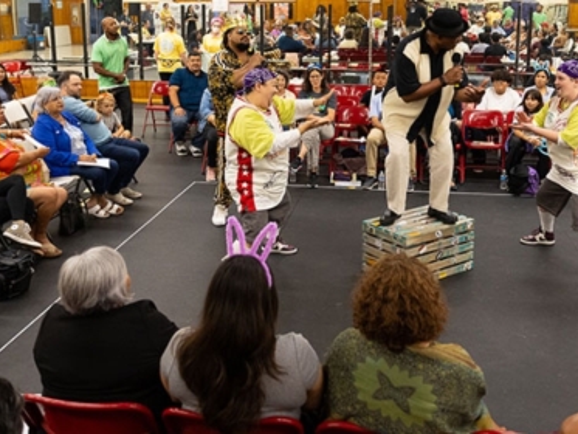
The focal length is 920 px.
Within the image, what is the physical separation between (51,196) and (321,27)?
291 inches

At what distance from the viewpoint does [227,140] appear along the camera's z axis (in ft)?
18.8

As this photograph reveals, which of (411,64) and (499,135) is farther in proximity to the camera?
(499,135)

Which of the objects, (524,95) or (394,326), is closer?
(394,326)

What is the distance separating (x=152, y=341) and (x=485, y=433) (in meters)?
1.08

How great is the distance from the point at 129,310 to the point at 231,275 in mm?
504

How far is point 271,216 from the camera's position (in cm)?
591

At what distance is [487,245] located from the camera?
6.57 m

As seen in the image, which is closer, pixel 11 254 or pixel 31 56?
pixel 11 254

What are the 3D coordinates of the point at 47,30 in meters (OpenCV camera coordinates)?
(-4.47, -3.45, 17.19)

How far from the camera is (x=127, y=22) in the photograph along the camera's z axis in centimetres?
1788

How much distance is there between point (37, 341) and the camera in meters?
3.02

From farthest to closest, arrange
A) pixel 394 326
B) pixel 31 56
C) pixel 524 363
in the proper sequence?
pixel 31 56, pixel 524 363, pixel 394 326

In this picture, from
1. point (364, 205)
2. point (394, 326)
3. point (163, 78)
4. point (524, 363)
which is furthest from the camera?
point (163, 78)

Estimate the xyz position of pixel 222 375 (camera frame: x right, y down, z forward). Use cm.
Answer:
(-19, 45, 263)

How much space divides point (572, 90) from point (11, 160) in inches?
145

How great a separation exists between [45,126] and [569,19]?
1325cm

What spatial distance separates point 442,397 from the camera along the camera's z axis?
262 cm

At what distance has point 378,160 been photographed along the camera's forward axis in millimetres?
8801

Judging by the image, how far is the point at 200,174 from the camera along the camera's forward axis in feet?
30.0

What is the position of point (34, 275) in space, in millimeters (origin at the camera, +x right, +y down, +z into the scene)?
(-1632, 373, 5974)

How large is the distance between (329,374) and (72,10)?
17296 millimetres

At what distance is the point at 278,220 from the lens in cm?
596
